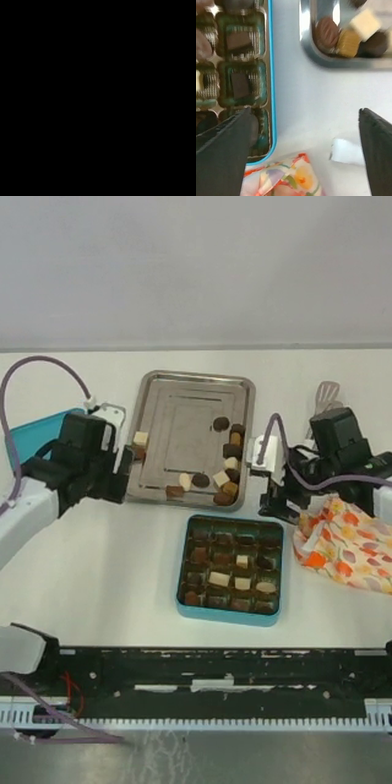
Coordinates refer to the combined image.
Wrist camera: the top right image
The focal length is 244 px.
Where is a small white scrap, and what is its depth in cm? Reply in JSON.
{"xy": [346, 151], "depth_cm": 27.4}
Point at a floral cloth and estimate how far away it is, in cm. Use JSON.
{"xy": [289, 192], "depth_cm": 25.2}
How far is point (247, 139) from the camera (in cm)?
13.7
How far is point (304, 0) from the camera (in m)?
0.262
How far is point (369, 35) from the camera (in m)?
0.264
